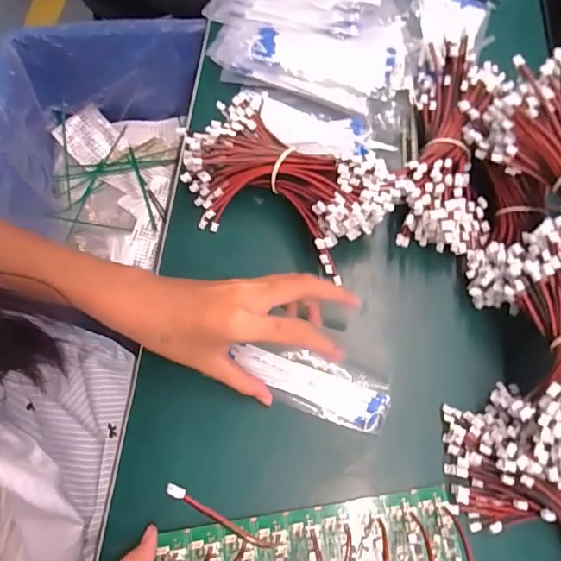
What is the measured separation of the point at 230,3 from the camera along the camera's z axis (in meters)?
0.477

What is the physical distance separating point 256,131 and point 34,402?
275 mm

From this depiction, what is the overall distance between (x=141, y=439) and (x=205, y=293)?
11.5 centimetres

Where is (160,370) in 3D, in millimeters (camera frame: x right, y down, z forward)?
(-87, 65, 350)

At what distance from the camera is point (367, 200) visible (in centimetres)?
36.2

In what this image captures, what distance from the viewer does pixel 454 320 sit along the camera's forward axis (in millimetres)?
404

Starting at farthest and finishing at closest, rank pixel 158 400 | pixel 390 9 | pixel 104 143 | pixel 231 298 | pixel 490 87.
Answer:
pixel 104 143 → pixel 390 9 → pixel 490 87 → pixel 158 400 → pixel 231 298

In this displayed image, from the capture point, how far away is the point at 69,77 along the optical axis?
2.363 feet

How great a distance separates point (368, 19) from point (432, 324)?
0.308 meters

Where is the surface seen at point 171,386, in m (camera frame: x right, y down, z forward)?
(-0.079, 0.077, 0.352)

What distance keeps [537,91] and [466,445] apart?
0.247m

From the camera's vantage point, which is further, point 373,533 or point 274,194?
point 274,194

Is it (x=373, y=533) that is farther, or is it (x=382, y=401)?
(x=382, y=401)

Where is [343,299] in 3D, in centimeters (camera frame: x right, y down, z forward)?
(4.4, 1.3, 34.1)

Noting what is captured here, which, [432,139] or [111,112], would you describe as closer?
[432,139]

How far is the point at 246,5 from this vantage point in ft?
1.570

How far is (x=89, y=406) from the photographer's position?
1.366ft

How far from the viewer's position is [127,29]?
68.3cm

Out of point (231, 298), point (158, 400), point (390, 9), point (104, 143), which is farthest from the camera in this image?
point (104, 143)

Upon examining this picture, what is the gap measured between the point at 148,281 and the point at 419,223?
0.683 ft

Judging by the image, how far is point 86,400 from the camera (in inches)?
16.39

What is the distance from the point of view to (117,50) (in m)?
0.687

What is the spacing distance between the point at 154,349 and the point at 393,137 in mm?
272
